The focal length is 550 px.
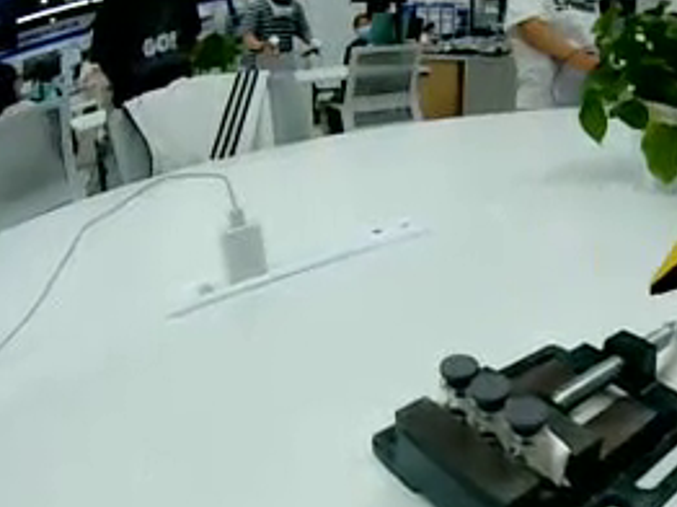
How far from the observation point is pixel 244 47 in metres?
3.764

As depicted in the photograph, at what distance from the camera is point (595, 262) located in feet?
1.585

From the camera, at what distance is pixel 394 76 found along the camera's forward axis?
11.118ft

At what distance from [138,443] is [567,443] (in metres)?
0.262

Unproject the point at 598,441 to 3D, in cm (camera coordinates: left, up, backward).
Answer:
(-11.1, -8.2, -20.9)

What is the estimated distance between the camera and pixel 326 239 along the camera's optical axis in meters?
0.604

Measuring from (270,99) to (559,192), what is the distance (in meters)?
0.752

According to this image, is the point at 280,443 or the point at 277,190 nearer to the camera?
the point at 280,443

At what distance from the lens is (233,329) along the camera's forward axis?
443 millimetres

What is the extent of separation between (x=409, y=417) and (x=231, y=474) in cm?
11.5

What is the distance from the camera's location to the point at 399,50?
3.367 meters

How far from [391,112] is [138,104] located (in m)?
2.528

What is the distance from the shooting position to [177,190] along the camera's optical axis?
911 millimetres

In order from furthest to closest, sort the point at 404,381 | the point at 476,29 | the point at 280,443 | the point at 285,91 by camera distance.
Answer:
the point at 476,29 > the point at 285,91 > the point at 404,381 > the point at 280,443

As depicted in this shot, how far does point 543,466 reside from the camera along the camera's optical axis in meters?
0.209

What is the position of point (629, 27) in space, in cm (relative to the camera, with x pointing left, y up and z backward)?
(-40.0, 36.4, -69.9)

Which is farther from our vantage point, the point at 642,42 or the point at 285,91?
the point at 285,91

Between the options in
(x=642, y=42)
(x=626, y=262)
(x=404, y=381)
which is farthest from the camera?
(x=642, y=42)

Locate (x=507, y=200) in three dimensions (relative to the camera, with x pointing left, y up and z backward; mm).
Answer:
(-213, 71, -679)

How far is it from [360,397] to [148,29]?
239.9 centimetres

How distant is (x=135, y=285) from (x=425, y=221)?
33.1 centimetres

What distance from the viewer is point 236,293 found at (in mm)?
505

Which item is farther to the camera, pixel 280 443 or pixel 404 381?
pixel 404 381
